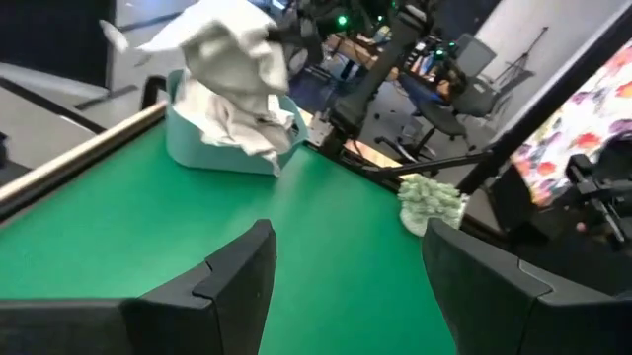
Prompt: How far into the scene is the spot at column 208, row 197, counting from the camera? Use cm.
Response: Around 59.6 cm.

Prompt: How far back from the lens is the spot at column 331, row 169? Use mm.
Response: 855 mm from the camera.

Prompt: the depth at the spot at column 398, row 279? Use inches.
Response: I'd estimate 26.2 in.

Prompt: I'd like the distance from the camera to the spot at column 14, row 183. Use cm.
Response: Its depth is about 44.0 cm.

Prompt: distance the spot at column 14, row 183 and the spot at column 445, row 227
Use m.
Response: ~0.576 m

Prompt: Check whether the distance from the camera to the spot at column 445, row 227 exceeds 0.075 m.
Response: Yes.

